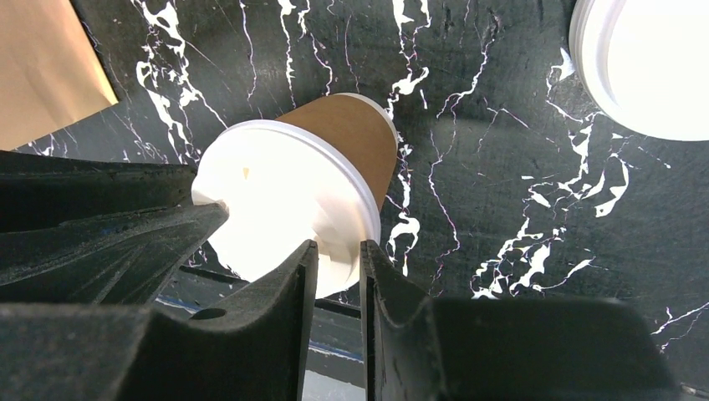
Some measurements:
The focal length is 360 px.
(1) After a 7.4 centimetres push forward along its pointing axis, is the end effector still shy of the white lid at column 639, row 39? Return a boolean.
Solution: false
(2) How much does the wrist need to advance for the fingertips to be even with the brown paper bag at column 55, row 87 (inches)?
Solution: 6 inches
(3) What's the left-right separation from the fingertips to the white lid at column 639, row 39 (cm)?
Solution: right: 11 centimetres
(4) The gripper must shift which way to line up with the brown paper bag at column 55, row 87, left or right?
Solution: left
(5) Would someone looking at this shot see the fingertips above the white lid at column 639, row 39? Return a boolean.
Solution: false
